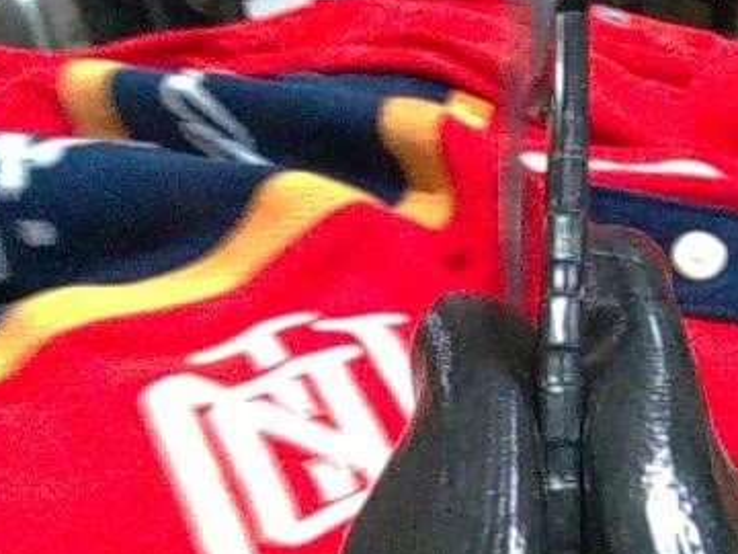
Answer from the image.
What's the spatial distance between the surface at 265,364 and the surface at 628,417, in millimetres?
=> 109 mm.
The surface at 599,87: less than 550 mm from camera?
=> Yes.
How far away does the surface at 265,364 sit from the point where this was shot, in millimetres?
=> 167 mm.
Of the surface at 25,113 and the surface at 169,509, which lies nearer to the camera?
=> The surface at 169,509.
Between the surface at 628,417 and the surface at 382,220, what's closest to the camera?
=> The surface at 628,417.
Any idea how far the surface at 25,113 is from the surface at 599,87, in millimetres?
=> 216 mm.
